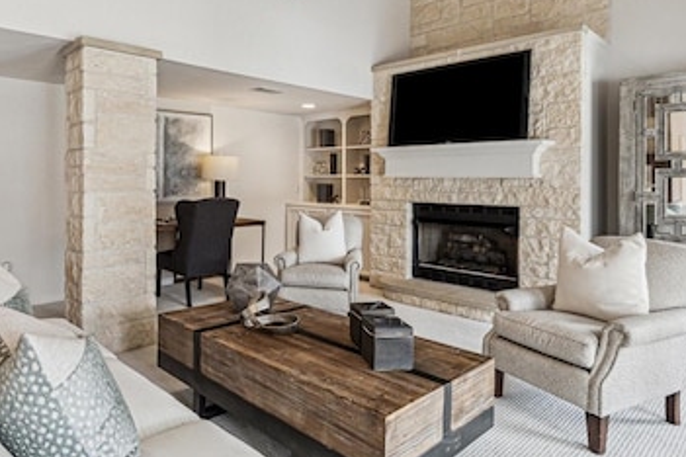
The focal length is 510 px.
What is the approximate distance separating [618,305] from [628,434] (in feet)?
1.96

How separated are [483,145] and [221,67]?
2.37 m

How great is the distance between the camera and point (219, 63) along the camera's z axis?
12.8 feet

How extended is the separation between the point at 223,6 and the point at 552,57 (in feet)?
8.87

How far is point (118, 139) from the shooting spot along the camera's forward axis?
3.37m

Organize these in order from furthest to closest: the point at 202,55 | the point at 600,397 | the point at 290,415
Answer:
the point at 202,55
the point at 600,397
the point at 290,415

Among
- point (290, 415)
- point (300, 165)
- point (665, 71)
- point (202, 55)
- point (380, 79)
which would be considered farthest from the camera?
point (300, 165)

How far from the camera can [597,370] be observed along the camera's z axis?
2.52 meters

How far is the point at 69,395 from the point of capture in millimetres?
1083

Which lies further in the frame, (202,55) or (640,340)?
(202,55)

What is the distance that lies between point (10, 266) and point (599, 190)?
5.20 meters

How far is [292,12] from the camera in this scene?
443cm

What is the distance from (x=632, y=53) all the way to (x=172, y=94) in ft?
14.1

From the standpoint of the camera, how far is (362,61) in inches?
206

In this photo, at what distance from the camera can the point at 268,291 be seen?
2594 mm

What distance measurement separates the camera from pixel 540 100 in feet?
14.7

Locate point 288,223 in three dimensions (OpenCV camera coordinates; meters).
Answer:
(-0.79, -0.09, 6.79)

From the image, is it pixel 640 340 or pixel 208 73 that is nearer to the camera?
pixel 640 340

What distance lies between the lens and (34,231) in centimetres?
440

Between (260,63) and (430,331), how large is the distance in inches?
102

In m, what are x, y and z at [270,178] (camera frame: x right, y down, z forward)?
(-1.00, -0.68, 6.62)

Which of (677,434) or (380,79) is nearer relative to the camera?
(677,434)

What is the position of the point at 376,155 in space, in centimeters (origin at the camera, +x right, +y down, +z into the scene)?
(30, -80, 550)
